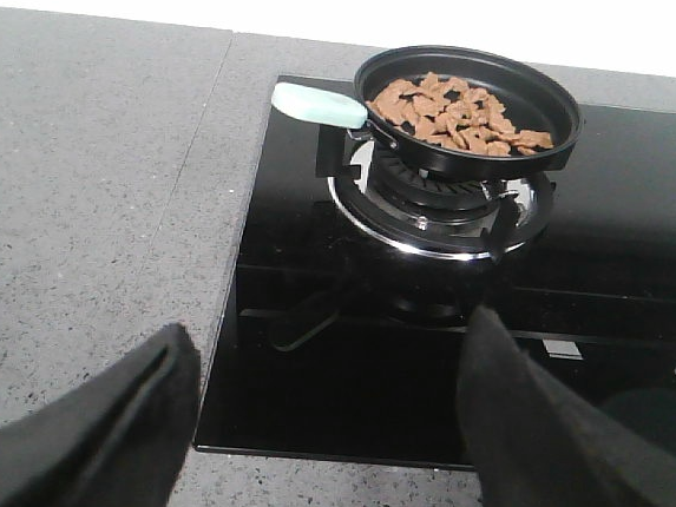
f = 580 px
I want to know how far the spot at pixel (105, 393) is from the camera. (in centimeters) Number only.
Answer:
8.5
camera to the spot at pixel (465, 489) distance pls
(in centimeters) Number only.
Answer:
29.9
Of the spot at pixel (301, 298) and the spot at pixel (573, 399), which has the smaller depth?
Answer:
spot at pixel (573, 399)
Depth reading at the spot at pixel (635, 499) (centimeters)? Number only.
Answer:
6.8
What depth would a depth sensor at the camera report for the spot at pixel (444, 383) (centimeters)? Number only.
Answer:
34.0
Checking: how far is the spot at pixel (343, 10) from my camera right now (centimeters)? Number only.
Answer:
64.9
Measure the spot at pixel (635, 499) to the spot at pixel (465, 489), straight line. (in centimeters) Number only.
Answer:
25.0
